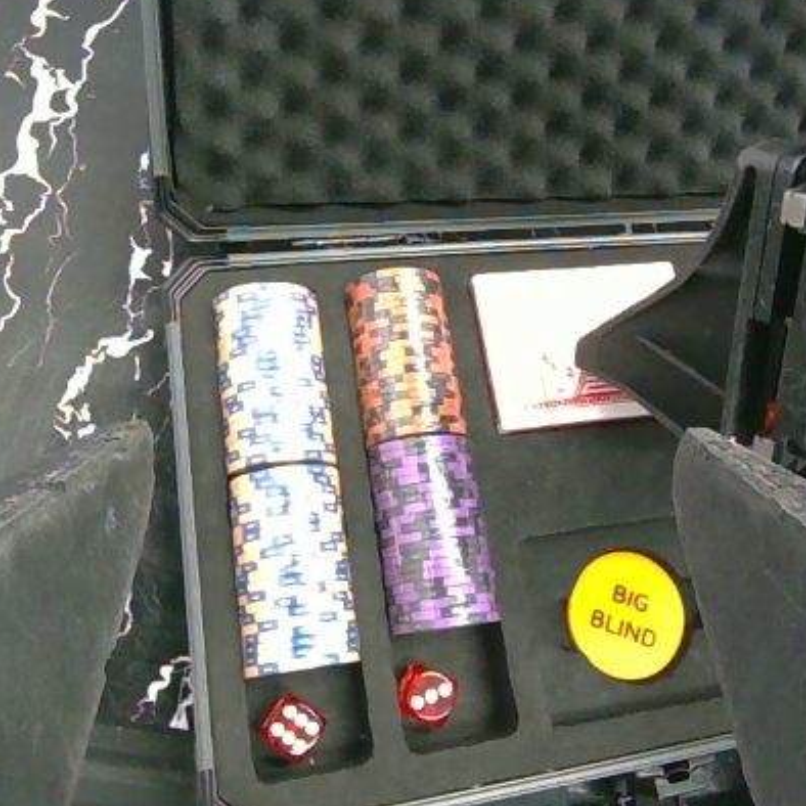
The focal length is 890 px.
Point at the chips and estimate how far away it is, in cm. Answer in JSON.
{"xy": [281, 455], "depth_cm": 30.6}
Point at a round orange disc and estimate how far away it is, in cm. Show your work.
Pixel: (627, 614)
Opposite edges: (627, 551), (627, 682)
Apparent span = 682 − 551 = 131 px
True span ≈ 4.9 cm
Depth = focal length × true span / apparent span = 890 × 4.9 / 131 = 33.3 cm
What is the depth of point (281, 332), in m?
0.322
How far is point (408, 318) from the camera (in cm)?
33.5
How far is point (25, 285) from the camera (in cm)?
37.6
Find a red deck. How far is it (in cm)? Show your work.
Pixel: (545, 342)
Opposite edges: (572, 268), (583, 421)
Apparent span = √((583 − 572)² + (421 − 268)²) = 153 px
True span ≈ 6.5 cm
Depth = focal length × true span / apparent span = 890 × 6.5 / 153 = 37.8 cm
